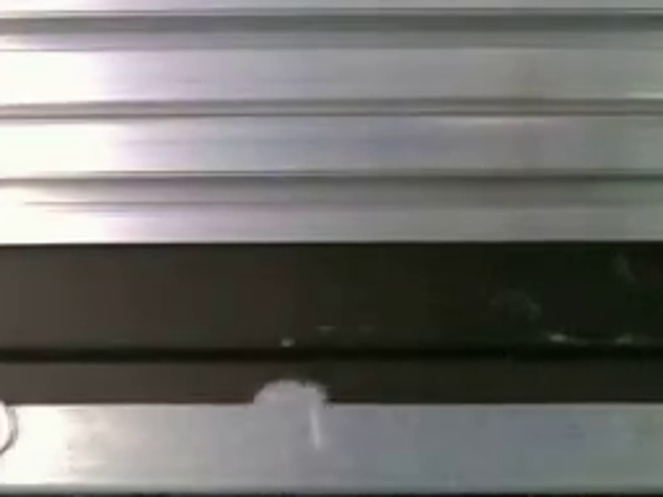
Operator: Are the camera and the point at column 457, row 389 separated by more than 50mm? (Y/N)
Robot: Y
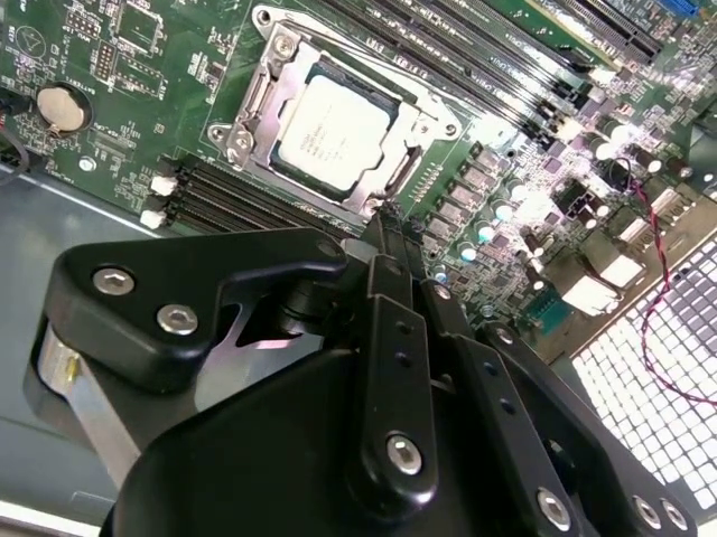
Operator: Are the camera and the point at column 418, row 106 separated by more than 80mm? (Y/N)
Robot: Y
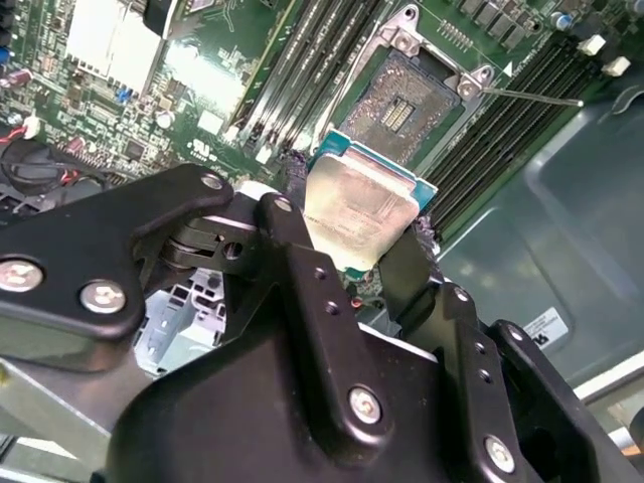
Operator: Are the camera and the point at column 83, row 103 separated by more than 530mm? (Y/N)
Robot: N
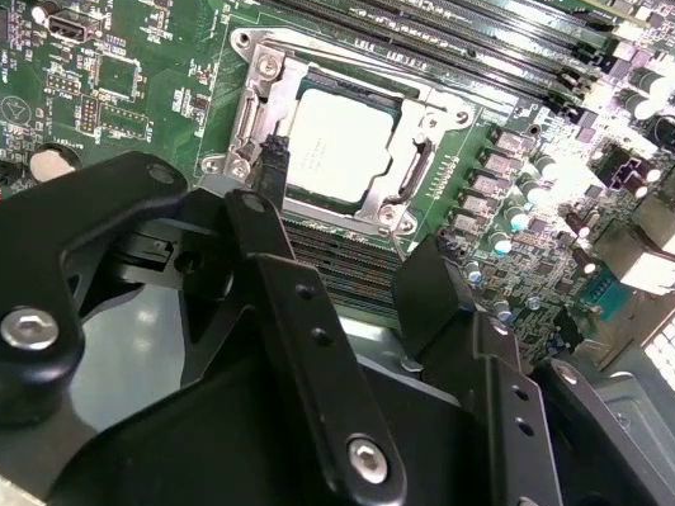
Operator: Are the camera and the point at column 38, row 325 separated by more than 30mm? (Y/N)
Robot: Y
